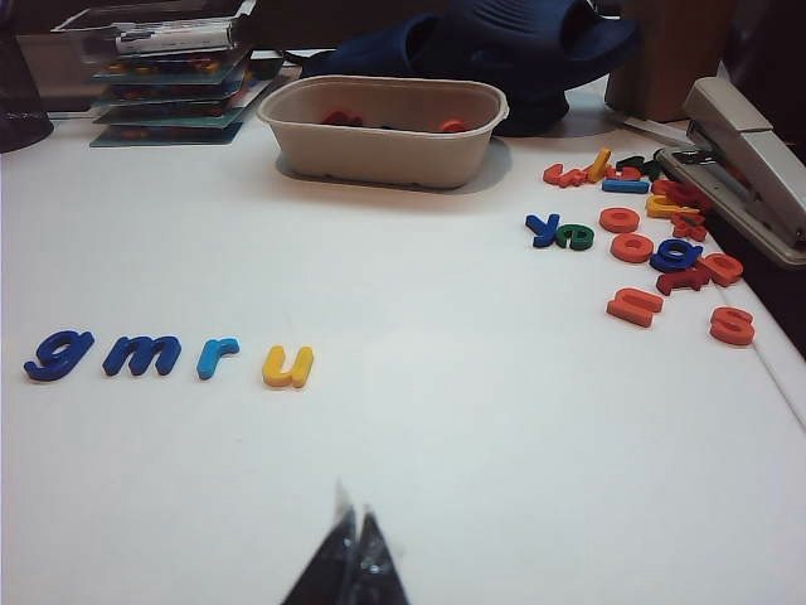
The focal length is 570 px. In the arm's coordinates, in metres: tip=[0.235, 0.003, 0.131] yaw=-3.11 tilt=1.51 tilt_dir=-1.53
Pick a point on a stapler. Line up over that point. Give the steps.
Stapler: at (743, 167)
Spot straight below the gripper: below the picture
Offset right in the picture ≈ 0.210 m
Offset up in the picture ≈ 0.296 m
Picture right, in the arm's axes = (cos(yaw), sin(yaw)) = (cos(-3.11), sin(-3.11)) = (-1.000, -0.032)
Picture up, in the arm's axes = (-sin(yaw), cos(yaw)) = (0.032, -1.000)
Move = offset right × picture right + offset up × picture up = 0.210 × (-1.000, -0.032) + 0.296 × (0.032, -1.000) = (-0.201, -0.303) m
Target = tip + move = (0.235, 0.003) + (-0.201, -0.303) = (0.034, -0.300) m
Distance to move = √((-0.201)² + (-0.303)²) = 0.364 m
Already lined up (within 0.02 m)? 0.364 ≥ 0.02, so no
